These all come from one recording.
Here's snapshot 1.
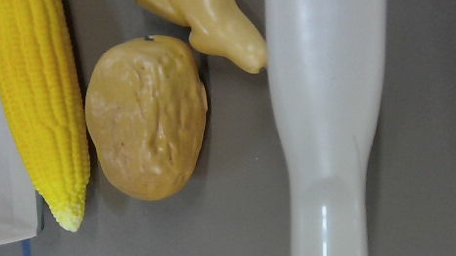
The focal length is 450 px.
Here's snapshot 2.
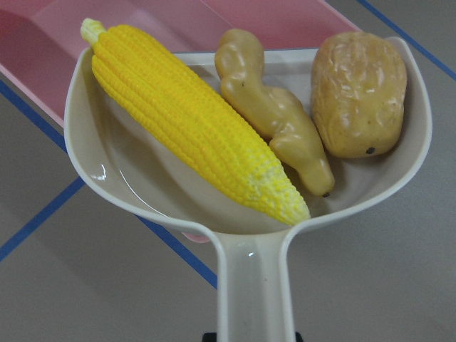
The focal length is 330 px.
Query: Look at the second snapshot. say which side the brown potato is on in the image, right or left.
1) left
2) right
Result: 2
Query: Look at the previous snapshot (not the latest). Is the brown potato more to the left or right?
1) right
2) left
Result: 2
